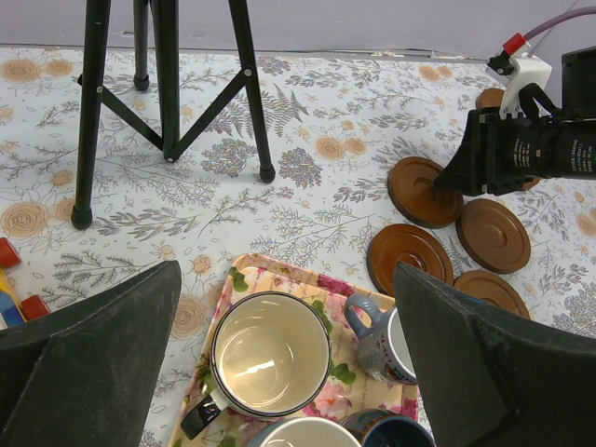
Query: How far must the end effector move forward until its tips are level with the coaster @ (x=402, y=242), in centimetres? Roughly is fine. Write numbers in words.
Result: Nineteen centimetres.
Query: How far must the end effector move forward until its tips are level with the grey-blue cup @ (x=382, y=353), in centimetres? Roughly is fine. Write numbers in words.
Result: Three centimetres.
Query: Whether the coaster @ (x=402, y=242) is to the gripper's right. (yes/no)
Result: Yes.
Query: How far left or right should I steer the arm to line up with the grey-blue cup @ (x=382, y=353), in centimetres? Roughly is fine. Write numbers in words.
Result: Right: eight centimetres.
